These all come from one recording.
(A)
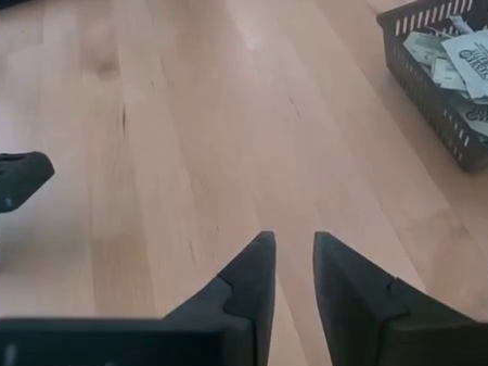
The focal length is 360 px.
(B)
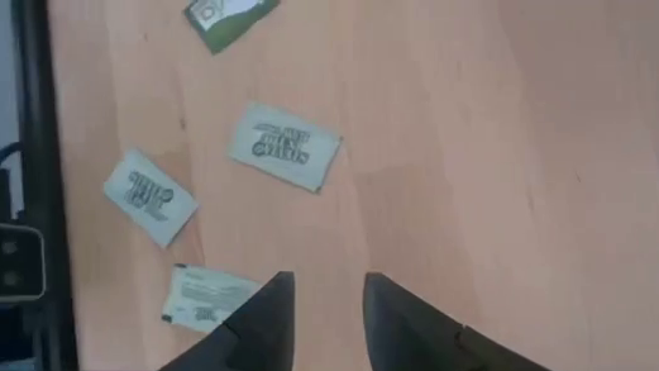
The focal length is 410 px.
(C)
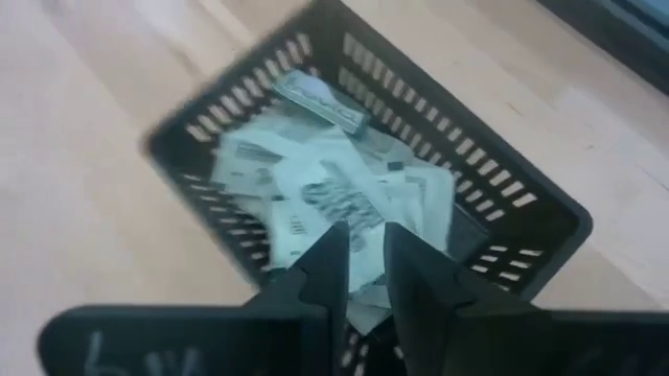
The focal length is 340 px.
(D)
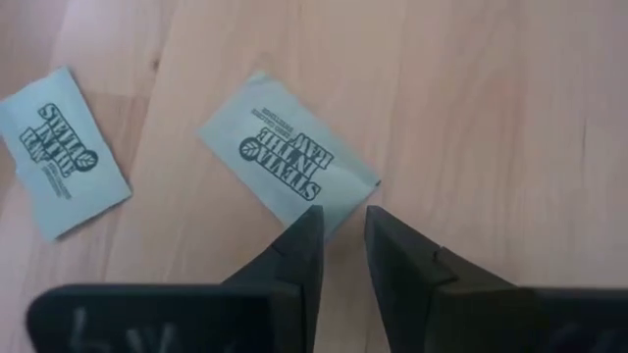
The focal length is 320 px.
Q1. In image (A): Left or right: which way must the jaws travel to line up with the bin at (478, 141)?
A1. Right

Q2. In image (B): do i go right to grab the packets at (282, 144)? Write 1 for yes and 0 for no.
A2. 0

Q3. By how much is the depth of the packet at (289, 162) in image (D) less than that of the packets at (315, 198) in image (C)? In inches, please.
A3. 1.3 in

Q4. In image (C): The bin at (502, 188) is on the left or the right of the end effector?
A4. Right

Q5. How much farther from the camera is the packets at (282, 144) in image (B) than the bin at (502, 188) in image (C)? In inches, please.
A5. 3.3 in

